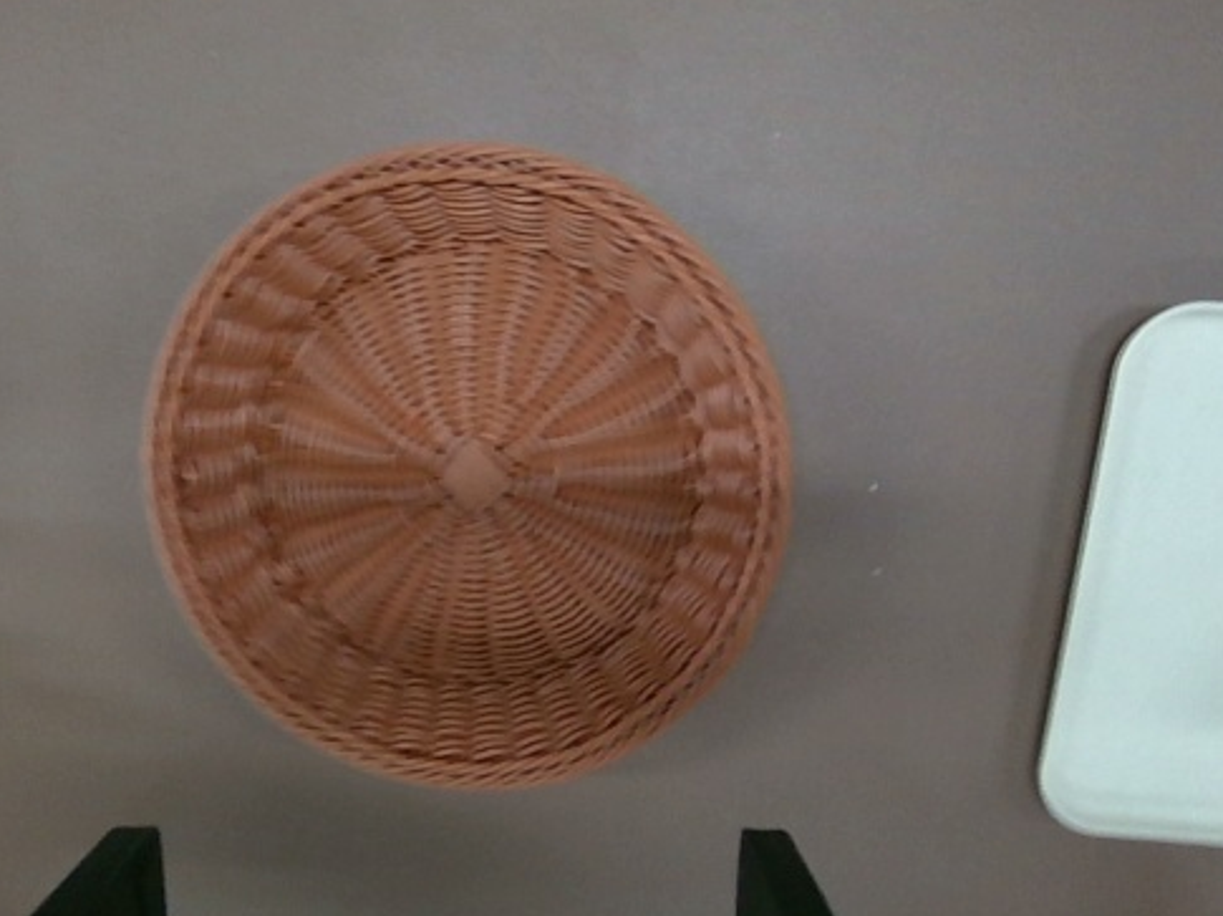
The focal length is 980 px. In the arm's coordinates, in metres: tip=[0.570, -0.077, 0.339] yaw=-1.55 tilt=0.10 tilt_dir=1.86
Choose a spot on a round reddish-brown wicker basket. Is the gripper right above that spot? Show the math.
Round reddish-brown wicker basket: pixel (470, 478)
Going straight down, the gripper lands at: (565, 511)
Gap right in the picture ≈ -0.047 m
Gap up in the picture ≈ 0.016 m
Picture right, in the arm's axes = (cos(yaw), sin(yaw)) = (cos(-1.55), sin(-1.55)) = (0.021, -1.000)
Picture up, in the arm's axes = (-sin(yaw), cos(yaw)) = (1.000, 0.021)
Move = gap right × picture right + gap up × picture up = -0.047 × (0.021, -1.000) + 0.016 × (1.000, 0.021) = (0.015, 0.047) m
New position = tip + move = (0.570, -0.077) + (0.015, 0.047) = (0.585, -0.030) m
Distance to move = √(0.015² + 0.047²) = 0.049 m
Lined up (within 0.02 m)? 0.049 ≥ 0.02, so no
